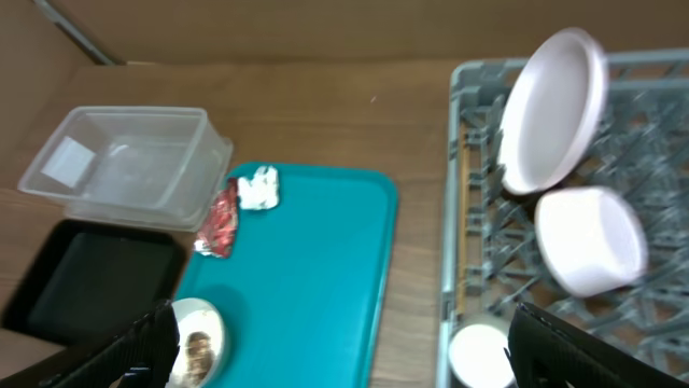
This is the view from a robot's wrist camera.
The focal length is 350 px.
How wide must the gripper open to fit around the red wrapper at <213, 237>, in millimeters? Around 47 millimeters across.
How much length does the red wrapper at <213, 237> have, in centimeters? close to 12.8 centimeters
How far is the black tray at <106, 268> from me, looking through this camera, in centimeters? Somewhere near 58.7 centimeters.
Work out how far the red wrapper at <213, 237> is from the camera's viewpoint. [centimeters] I'd say 54.2 centimeters.
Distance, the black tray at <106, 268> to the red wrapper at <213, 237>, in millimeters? ~214 millimeters
